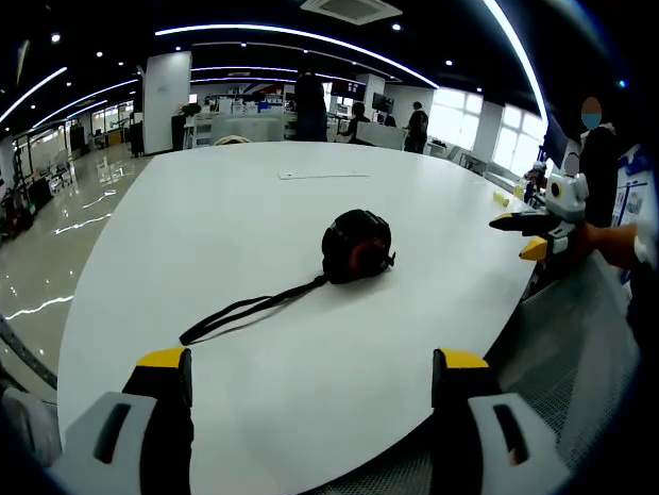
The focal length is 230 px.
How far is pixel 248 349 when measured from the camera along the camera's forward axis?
0.616ft

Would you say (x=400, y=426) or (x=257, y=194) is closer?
(x=400, y=426)

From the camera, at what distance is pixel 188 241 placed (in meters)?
0.302

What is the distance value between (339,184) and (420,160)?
3.259 feet

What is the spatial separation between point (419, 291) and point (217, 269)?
10.76 inches

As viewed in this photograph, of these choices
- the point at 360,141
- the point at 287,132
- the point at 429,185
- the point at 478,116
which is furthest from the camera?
the point at 478,116

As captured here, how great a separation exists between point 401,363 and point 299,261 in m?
0.187

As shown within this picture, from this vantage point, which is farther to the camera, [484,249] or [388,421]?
[484,249]

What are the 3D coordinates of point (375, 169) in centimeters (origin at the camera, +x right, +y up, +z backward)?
(17.7, 29.6, -81.0)

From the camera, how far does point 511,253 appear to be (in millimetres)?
444

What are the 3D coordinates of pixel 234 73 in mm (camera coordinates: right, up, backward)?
(-2731, 5095, -4661)

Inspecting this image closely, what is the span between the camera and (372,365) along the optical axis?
19.4cm

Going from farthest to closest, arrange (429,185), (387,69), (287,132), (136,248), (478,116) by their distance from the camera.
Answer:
1. (387,69)
2. (478,116)
3. (287,132)
4. (429,185)
5. (136,248)

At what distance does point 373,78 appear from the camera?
17.852 feet

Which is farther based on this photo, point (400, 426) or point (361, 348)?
point (361, 348)

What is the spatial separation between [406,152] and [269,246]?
145.0 cm

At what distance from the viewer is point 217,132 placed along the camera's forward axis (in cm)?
106.4

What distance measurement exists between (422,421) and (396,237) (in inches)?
12.30

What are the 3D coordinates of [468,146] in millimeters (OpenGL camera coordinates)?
(3524, 2555, -4467)

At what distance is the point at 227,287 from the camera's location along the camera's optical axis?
0.246 m

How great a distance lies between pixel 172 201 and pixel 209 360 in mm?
389

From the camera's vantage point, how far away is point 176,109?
129.09 inches

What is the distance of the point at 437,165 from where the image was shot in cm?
130.1
